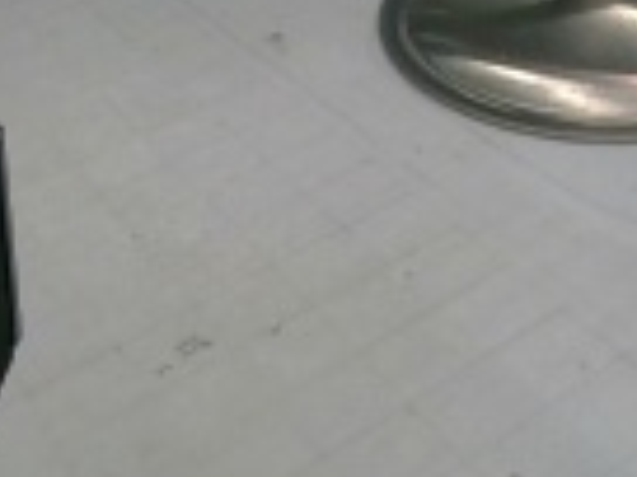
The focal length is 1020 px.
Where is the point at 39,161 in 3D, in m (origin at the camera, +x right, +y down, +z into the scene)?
(-0.089, -0.025, 0.320)

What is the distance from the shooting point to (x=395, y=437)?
9.10 inches

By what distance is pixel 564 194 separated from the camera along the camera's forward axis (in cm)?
28.8

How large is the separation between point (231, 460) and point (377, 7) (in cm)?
20.1

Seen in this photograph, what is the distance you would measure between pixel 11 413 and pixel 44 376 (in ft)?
0.042

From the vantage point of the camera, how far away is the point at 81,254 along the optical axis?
285 mm

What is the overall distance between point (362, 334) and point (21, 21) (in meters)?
0.216

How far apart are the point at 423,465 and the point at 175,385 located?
0.204ft

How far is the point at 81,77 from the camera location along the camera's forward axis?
35.6 cm

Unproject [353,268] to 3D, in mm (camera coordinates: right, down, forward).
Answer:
(9, 8, 272)

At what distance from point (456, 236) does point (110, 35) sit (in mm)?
169

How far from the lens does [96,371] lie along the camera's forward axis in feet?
0.828

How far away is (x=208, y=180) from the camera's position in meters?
0.306

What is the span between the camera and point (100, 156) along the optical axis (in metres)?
0.318

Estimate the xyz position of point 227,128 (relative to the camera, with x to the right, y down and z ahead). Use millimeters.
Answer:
(-30, -36, 324)

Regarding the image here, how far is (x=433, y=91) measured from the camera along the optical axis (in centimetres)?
32.7

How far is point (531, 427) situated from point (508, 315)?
0.034 m

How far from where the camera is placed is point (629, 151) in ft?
0.980
